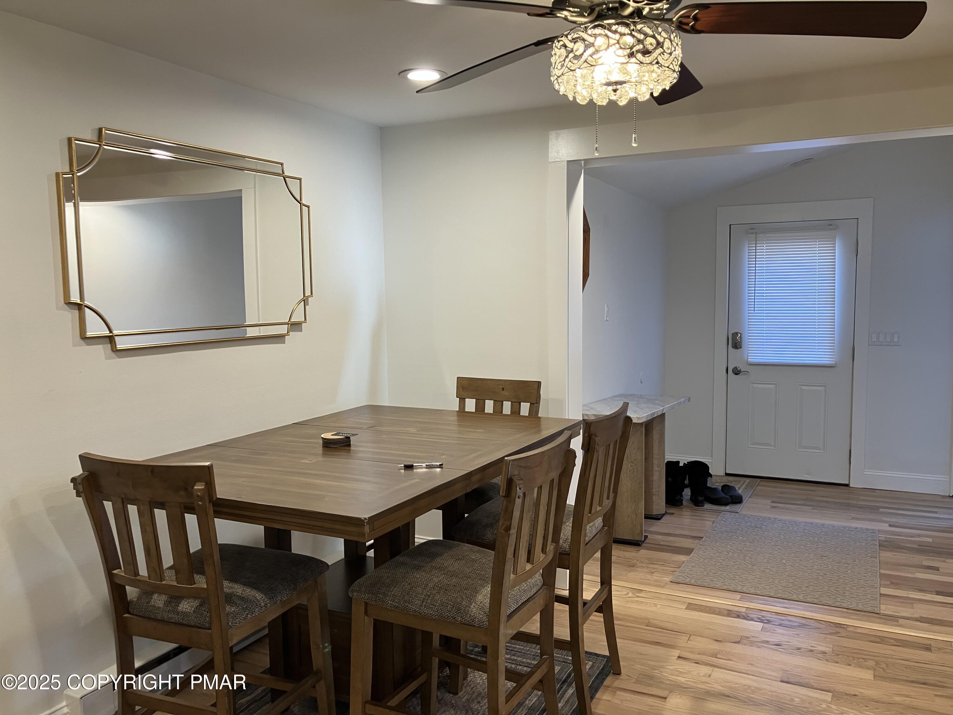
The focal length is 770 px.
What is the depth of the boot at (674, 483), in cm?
554.3
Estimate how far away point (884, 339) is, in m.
5.70
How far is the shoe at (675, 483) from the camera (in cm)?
554.3
